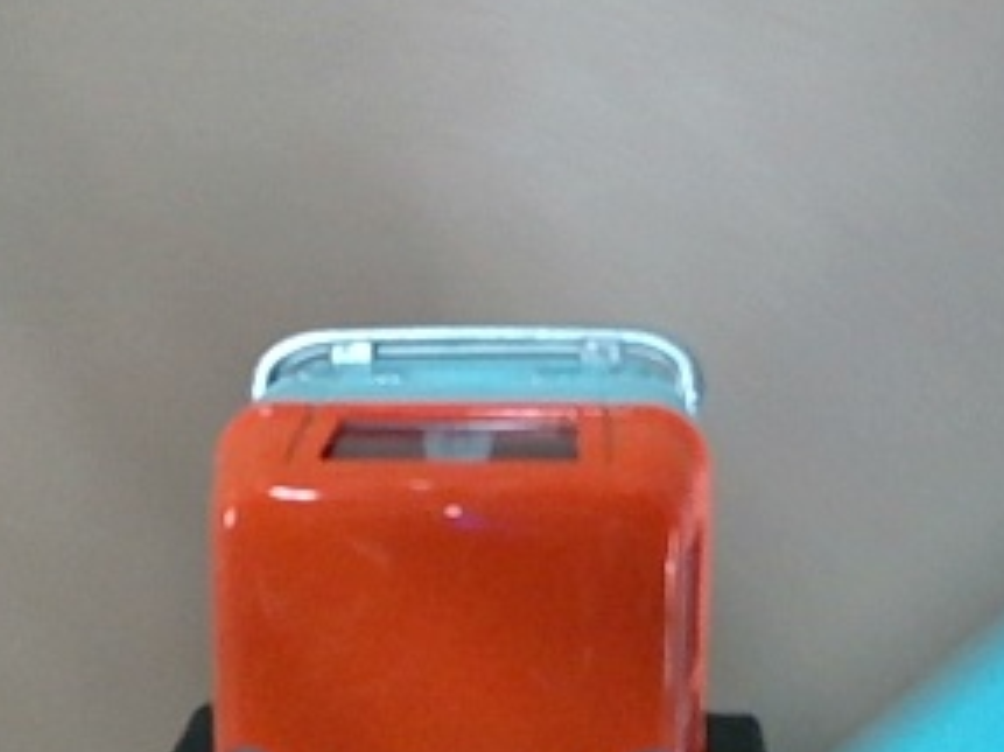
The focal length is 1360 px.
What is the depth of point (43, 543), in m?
0.329
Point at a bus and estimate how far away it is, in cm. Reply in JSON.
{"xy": [453, 508], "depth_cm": 11.7}
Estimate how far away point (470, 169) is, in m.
0.323
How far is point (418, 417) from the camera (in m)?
0.128
